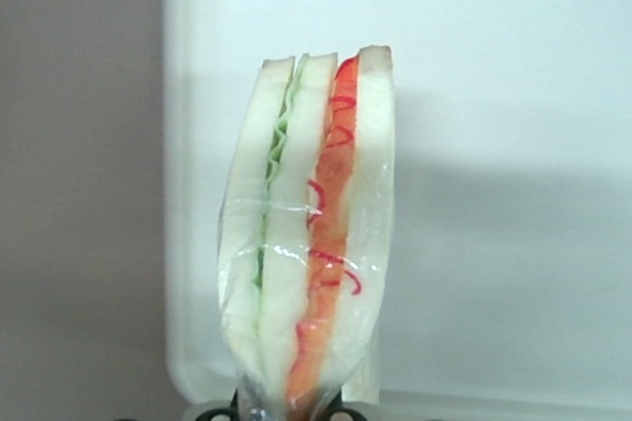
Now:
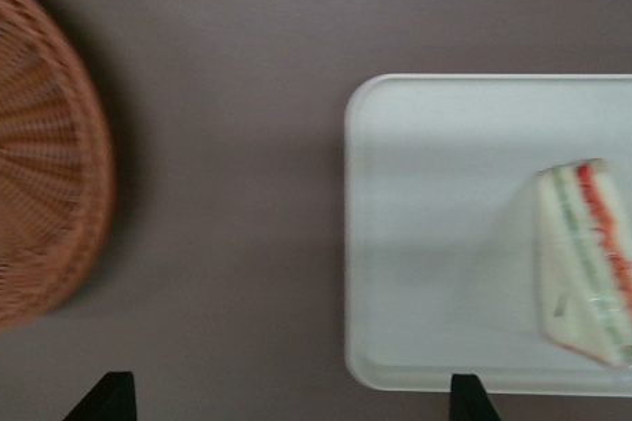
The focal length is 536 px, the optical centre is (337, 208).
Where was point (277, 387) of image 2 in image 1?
[74, 403]
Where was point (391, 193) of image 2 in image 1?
hidden
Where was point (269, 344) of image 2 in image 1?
[60, 337]
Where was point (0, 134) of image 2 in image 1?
out of view
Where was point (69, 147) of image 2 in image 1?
out of view
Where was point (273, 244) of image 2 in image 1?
[63, 177]
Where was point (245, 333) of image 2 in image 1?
[24, 318]
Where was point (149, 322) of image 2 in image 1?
out of view
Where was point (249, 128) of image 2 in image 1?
out of view
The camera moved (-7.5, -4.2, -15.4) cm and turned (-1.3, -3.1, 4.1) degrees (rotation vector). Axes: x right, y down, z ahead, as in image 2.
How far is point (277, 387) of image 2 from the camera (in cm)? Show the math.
Match in image 1: (74, 403)
Lens distortion: small
Corrected for the turn = (74, 403) rotated by (1.3, 3.1, -4.1) degrees = (125, 402)
Shift in x = 125 − 277 = -152 px
Pixels from centre = 125 − 337 = -212 px
Depth = (focal length × move right − pixels from centre × move ahead) ÷ shift = (536 × (-7.5) − (-212) × (-15.4)) ÷ (-152) = (-4020 − 3264.8) ÷ (-152) = -7284.8 ÷ (-152) = 47.9 cm
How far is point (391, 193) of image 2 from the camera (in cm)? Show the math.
Match in image 1: hidden, so can't triangulate
Depth ≈ 41.6 cm
